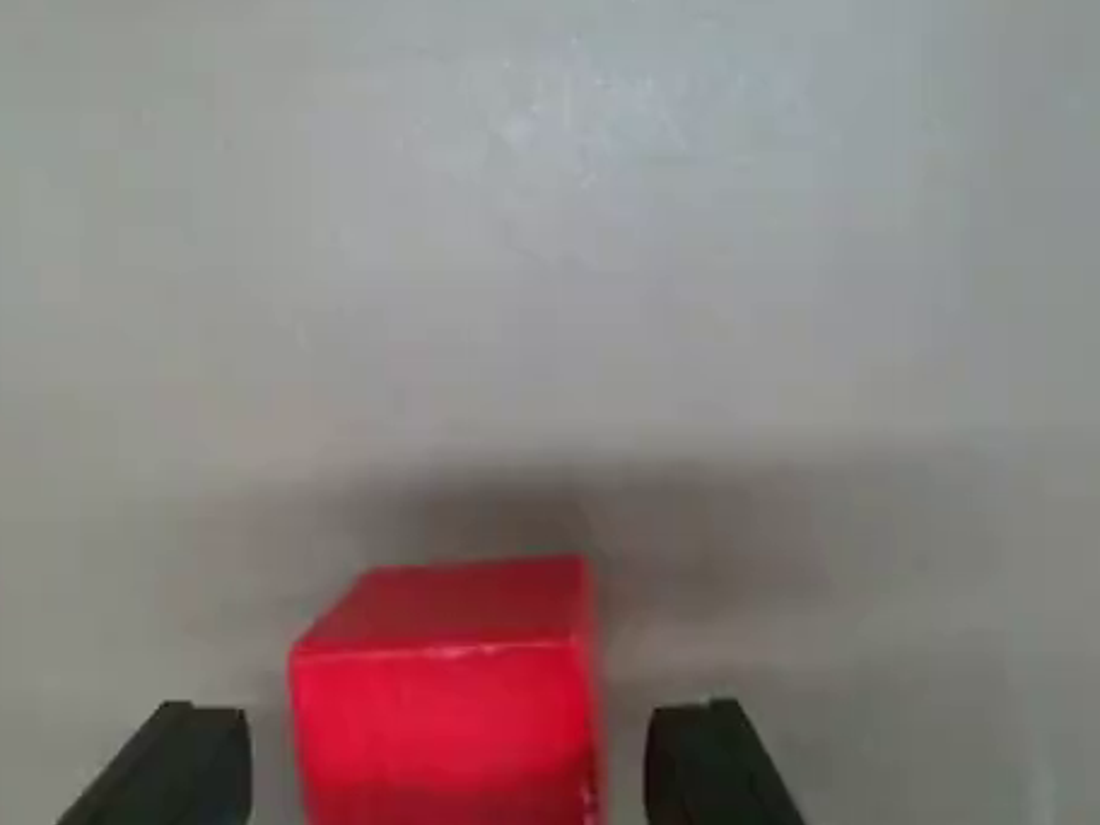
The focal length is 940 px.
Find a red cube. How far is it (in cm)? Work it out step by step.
Pixel: (445, 720)
Opposite edges: (298, 747), (597, 732)
Size in the image = sqrt((597 - 298)**2 + (747 - 732)**2) = 299 px
True size ~ 4.5 cm
Depth = focal length * true size / size in the image = 940 * 4.5 / 299 = 14.1 cm
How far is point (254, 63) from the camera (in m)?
0.189
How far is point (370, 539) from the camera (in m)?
0.198
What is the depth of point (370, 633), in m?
0.147
